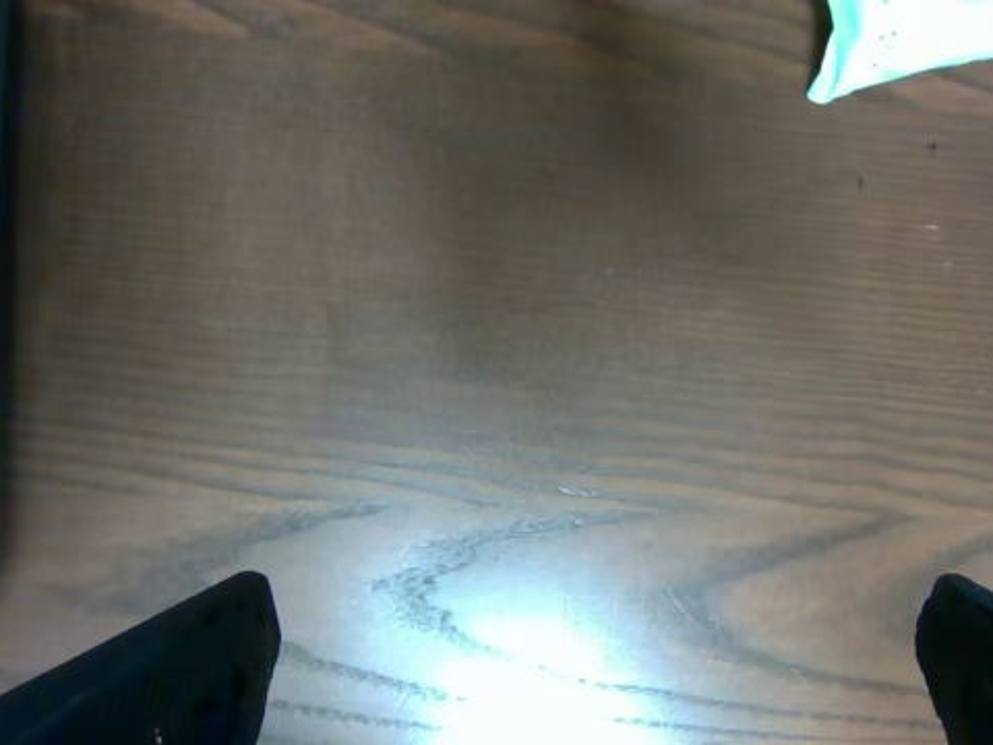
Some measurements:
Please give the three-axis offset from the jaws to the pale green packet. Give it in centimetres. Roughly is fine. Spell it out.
Thirteen centimetres to the right, eight centimetres up, twenty-five centimetres forward
